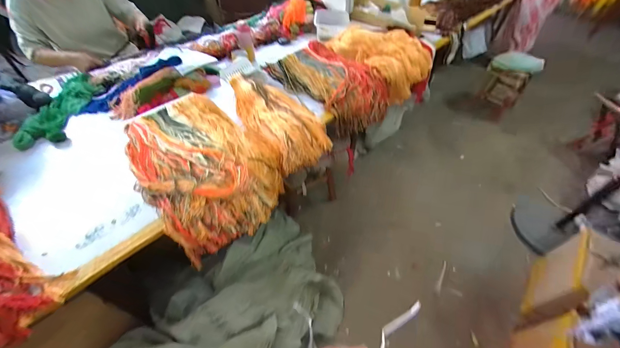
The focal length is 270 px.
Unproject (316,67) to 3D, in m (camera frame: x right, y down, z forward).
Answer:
(0.032, -0.509, 1.270)

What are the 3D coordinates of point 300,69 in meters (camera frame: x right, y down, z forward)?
(-0.046, -0.491, 1.249)

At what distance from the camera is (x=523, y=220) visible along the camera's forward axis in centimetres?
160.1

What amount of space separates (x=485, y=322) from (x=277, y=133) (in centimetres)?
125.3

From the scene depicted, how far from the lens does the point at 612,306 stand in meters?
0.714

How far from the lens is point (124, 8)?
1621mm

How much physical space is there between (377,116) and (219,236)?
83.9 centimetres

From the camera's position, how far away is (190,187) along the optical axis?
0.726 m

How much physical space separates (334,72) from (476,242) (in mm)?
1122

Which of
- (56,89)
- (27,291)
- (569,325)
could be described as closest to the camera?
(27,291)

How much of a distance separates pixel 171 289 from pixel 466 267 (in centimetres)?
140.3

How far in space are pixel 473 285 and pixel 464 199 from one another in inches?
17.84

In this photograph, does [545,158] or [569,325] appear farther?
[545,158]

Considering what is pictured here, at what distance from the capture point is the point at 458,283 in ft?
4.347

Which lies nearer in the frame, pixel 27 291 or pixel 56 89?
pixel 27 291

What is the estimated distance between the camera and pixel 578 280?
42.24 inches

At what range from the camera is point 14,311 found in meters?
0.596

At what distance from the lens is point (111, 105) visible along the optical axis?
1163 mm

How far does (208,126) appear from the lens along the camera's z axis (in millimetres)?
925

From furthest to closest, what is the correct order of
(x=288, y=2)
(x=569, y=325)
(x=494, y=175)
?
(x=494, y=175) → (x=288, y=2) → (x=569, y=325)

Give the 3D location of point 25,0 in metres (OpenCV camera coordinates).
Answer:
(-1.302, -0.795, 1.222)

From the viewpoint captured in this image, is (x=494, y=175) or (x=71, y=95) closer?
(x=71, y=95)

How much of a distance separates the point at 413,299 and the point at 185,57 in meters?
1.628
